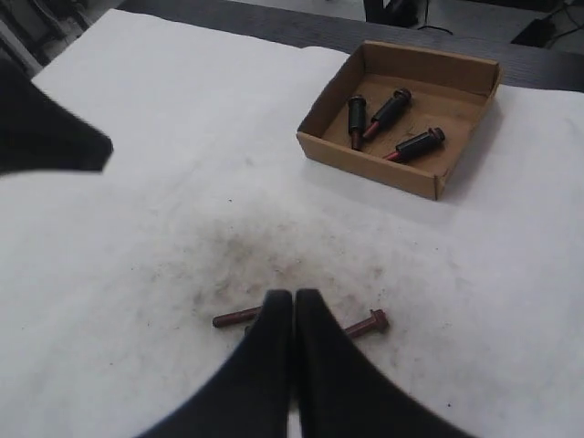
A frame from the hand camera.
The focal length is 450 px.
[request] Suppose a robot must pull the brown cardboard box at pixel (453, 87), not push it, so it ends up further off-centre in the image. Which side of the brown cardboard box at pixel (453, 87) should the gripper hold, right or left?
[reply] right
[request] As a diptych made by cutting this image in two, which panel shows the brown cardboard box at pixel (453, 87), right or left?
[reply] right
